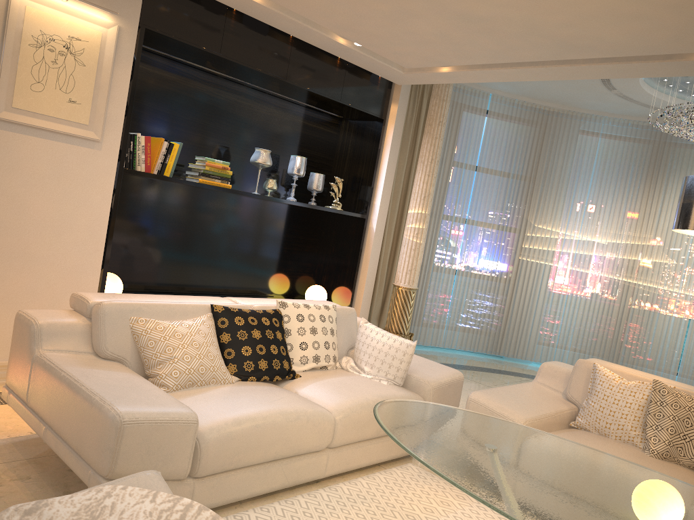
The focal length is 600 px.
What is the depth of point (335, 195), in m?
5.473
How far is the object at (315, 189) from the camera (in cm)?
566.8
